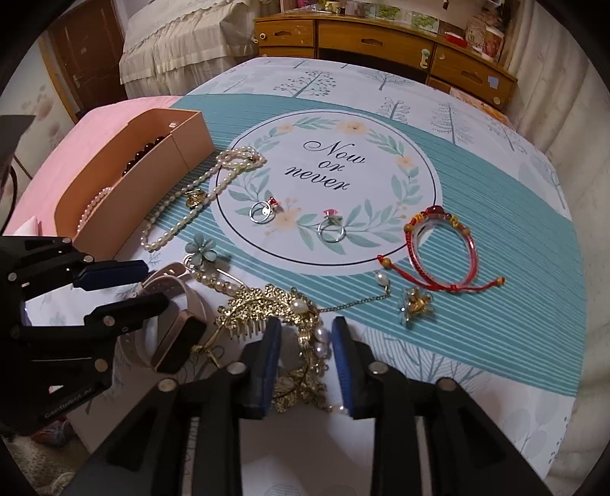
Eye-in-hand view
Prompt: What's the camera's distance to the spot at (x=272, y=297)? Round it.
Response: 0.14 metres

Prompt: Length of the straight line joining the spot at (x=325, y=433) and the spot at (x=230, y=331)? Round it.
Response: 0.08 metres

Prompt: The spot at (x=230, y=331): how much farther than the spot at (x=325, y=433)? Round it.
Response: 0.03 metres

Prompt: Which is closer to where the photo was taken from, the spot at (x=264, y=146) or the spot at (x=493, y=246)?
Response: The spot at (x=493, y=246)

